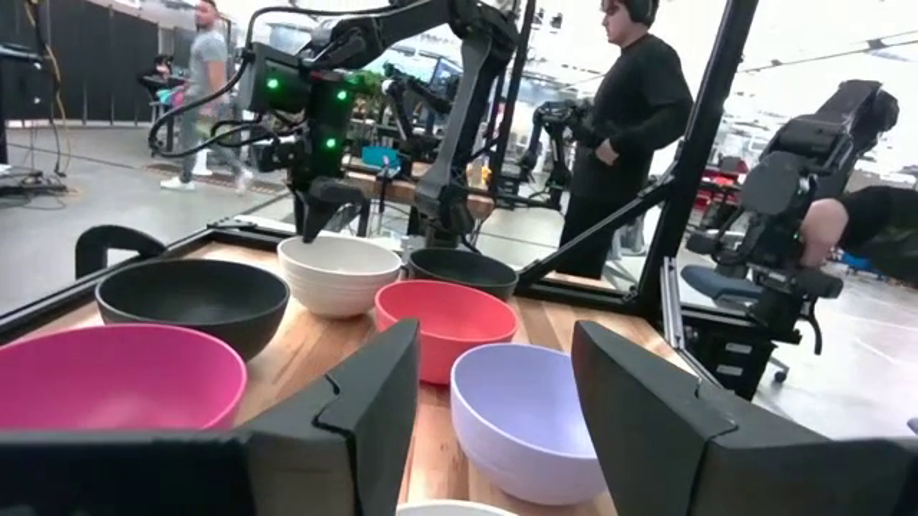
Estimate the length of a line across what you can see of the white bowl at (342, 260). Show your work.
Physical size ≈ 15.3 cm
Opposite edges: (279, 253), (400, 267)
Size in pixels = √((400 − 279)² + (267 − 253)²) = 122 px
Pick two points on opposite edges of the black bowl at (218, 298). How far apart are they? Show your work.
Physical size ≈ 15.6 cm
Opposite edges: (109, 276), (281, 321)
Size in pixels = √((281 − 109)² + (321 − 276)²) = 178 px
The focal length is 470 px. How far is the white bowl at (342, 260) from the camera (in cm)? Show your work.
Distance from the camera = focal length × physical size / size in pixels = 470 × 15.3 / 122 = 58.9 cm
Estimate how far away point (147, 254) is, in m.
0.605
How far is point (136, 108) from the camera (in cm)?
475.0
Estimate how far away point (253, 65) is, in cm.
50.5
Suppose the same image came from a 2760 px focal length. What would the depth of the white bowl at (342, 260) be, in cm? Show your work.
Distance from the camera = focal length × physical size / size in pixels = 2760 × 15.3 / 122 = 346.1 cm
